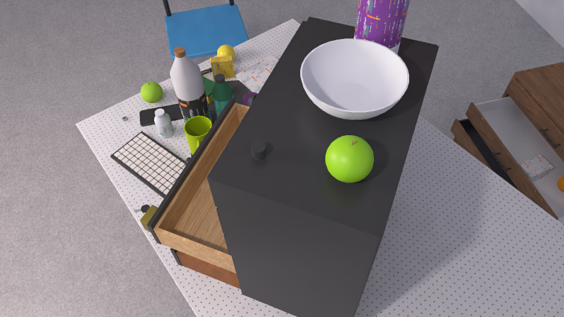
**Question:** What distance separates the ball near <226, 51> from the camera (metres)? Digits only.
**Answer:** 1.59

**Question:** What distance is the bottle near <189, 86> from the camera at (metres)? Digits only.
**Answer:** 1.26

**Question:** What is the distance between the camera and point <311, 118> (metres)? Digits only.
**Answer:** 0.76

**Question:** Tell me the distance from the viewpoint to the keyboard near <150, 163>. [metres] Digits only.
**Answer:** 1.34

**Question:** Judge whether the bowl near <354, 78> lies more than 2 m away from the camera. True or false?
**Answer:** False.

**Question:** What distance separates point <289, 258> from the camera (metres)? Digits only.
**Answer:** 0.81

